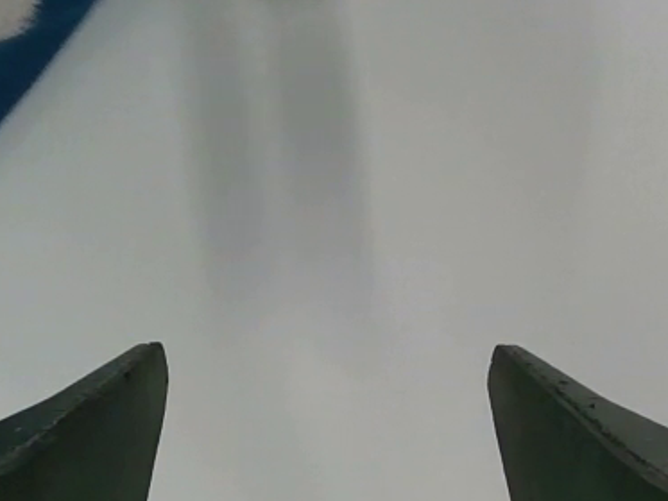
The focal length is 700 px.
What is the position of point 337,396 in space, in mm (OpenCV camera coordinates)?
(1, 56, 265)

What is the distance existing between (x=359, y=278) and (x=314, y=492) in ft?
0.296

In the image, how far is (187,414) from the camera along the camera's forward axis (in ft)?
0.879

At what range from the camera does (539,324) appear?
10.17 inches

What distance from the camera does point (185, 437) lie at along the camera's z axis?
270mm

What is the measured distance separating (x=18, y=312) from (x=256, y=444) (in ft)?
0.338

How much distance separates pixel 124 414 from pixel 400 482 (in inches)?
7.03

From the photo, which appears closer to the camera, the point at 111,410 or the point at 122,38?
the point at 111,410

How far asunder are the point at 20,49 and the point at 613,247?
0.217m

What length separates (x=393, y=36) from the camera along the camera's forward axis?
0.777ft

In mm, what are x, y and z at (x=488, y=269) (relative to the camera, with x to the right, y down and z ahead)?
(56, 7, 254)

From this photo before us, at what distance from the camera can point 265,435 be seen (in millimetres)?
269

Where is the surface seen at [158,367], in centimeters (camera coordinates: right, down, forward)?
(-3.6, 2.4, 14.4)

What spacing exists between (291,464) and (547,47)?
0.179 m

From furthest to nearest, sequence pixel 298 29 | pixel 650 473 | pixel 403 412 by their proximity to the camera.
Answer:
pixel 403 412, pixel 298 29, pixel 650 473

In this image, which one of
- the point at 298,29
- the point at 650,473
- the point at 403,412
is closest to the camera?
the point at 650,473

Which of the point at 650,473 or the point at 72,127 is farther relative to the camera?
the point at 72,127

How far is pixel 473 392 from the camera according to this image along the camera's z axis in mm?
264

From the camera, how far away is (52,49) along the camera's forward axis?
0.783 feet

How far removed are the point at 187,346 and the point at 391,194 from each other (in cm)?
9.5

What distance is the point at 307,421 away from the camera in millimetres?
268

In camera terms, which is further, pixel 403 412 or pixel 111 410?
pixel 403 412

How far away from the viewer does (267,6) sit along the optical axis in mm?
235
